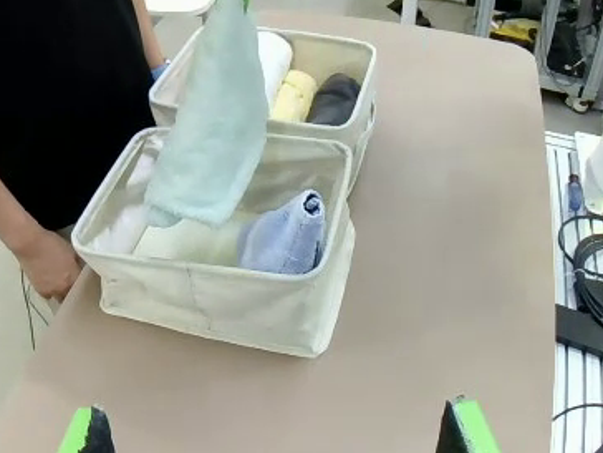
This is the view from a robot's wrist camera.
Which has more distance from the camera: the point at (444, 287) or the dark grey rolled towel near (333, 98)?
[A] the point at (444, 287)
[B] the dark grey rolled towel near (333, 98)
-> [B] the dark grey rolled towel near (333, 98)
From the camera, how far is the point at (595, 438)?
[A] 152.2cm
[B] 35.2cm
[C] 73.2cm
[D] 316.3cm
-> [C] 73.2cm
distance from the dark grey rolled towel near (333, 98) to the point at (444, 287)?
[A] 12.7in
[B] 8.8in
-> [A] 12.7in
